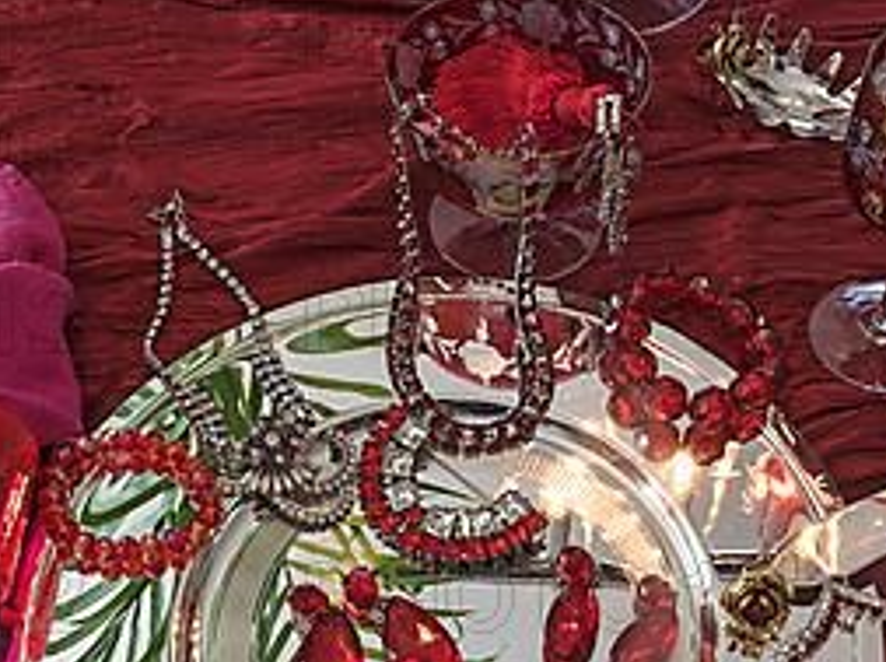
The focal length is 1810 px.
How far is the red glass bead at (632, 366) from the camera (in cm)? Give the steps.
Edge pixels: (598, 367), (659, 362)
True size ≈ 2.4 cm
Size in the image = √((659 - 598)² + (367 - 362)²) = 61 px
Depth = focal length × true size / size in the image = 1810 × 2.4 / 61 = 71.2 cm
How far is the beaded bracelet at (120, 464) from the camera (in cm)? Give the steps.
Edge pixels: (34, 506), (226, 507)
True size ≈ 6.8 cm
Size in the image = √((226 - 34)² + (507 - 506)²) = 192 px
Depth = focal length × true size / size in the image = 1810 × 6.8 / 192 = 64.1 cm
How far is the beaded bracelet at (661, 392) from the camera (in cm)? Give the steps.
Edge pixels: (697, 276), (697, 461)
True size ≈ 7.2 cm
Size in the image = 461 - 276 = 185 px
Depth = focal length × true size / size in the image = 1810 × 7.2 / 185 = 70.4 cm
